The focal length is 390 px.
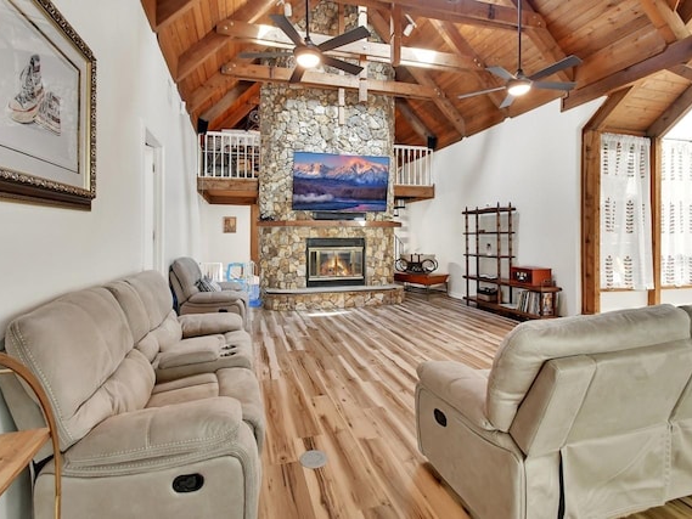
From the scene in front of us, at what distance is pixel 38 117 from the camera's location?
162 centimetres

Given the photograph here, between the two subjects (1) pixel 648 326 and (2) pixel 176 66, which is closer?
(1) pixel 648 326

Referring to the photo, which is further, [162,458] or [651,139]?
[651,139]

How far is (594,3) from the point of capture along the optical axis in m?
4.72

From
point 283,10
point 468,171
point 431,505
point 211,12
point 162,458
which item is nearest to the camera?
point 162,458

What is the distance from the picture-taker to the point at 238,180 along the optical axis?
7.44 meters

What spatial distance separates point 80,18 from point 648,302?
23.3ft

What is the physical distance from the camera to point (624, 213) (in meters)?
5.52

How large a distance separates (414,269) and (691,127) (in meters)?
4.96

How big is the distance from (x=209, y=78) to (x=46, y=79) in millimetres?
5238

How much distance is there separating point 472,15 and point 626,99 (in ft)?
7.28

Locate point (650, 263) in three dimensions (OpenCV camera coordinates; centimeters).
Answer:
(434, 5, 561)

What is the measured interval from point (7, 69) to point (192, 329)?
2.18m

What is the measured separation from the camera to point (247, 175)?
8342mm

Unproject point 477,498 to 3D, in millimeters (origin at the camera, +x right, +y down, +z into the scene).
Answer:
(567, 1034, 1692)

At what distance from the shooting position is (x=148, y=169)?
4154 millimetres

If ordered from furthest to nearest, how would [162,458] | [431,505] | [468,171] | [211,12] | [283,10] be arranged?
[468,171], [283,10], [211,12], [431,505], [162,458]

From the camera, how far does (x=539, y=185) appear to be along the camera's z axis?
19.8 ft

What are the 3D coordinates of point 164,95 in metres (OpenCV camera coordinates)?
(-2.03, -1.84, 4.38)

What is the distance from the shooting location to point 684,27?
415cm

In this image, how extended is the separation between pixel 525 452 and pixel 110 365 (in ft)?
5.61

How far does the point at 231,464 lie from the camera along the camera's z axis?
1342 millimetres

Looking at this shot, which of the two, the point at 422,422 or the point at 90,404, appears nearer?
the point at 90,404
